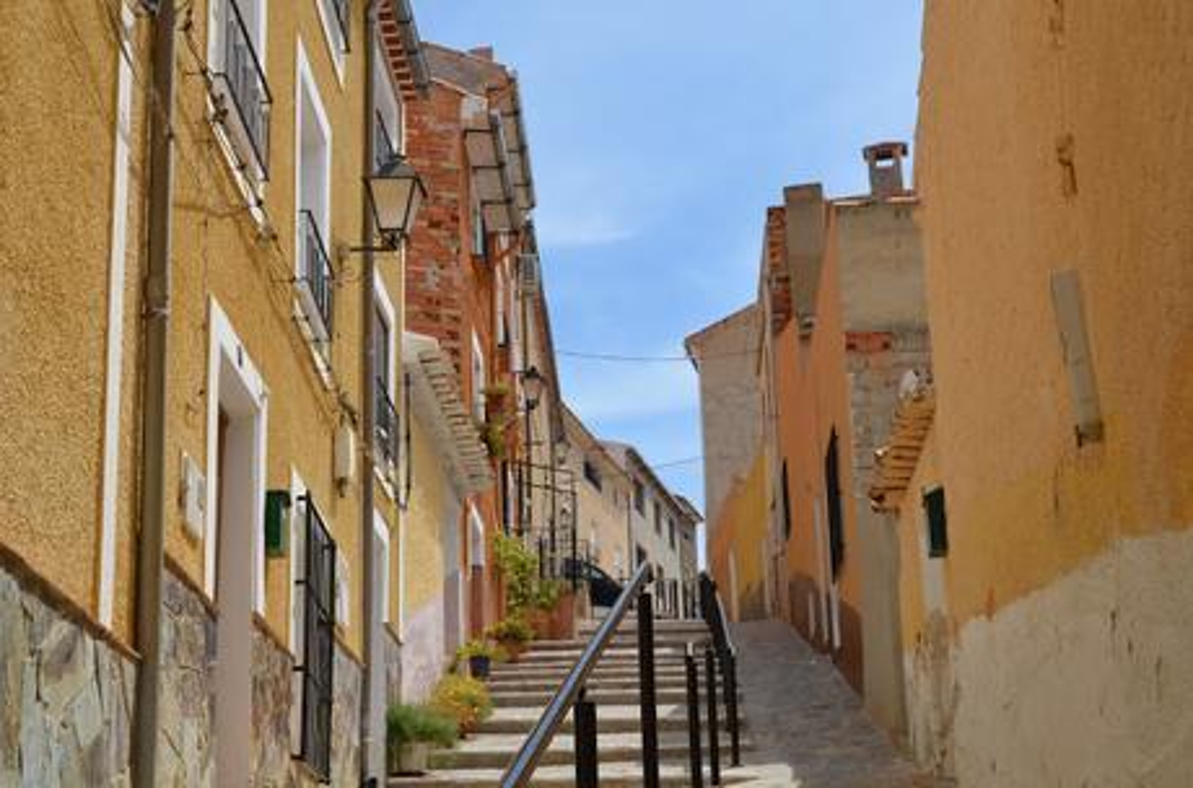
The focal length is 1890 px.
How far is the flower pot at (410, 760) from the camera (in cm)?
1409.4
